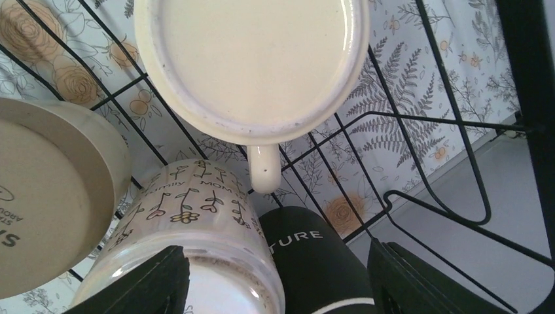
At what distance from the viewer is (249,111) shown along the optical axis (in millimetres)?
127

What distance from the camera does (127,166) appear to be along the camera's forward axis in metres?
0.18

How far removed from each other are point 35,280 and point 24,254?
0.046ft

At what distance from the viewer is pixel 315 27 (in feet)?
0.39

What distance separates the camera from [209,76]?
0.12 metres

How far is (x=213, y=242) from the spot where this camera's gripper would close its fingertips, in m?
0.03

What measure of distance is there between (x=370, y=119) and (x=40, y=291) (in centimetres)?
32.4

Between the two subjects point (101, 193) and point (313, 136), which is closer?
point (101, 193)

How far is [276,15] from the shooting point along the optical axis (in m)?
0.12

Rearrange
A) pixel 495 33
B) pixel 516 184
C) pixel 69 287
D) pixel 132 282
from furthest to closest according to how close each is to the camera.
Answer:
pixel 516 184 > pixel 495 33 > pixel 69 287 > pixel 132 282

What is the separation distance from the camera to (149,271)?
72 millimetres

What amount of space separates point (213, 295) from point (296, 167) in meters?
0.16

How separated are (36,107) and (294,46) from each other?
4.85 inches

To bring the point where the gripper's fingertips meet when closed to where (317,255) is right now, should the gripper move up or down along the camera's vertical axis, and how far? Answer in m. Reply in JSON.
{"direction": "down", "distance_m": 0.026}

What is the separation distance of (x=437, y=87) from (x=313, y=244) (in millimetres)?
204

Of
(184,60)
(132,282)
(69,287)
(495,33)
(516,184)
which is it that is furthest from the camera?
(516,184)

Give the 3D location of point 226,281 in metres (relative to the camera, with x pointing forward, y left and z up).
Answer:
(0.107, 0.020, -0.047)

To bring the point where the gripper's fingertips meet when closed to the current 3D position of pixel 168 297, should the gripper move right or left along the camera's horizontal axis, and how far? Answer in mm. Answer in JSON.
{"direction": "left", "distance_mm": 34}

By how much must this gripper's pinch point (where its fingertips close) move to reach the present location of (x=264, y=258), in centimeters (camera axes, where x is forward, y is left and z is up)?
(2.7, 0.8, -0.9)

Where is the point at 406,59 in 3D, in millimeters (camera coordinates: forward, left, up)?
(258, -117, 93)

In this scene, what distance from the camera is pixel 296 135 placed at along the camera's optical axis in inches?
5.39

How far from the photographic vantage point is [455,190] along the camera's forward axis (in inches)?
12.09

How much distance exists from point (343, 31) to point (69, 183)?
0.14 metres

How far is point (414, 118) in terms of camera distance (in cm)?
26.3

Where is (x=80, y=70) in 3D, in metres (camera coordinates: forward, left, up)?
(0.199, 0.141, 0.063)

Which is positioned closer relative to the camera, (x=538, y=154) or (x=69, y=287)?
(x=538, y=154)

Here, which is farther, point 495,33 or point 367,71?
point 495,33
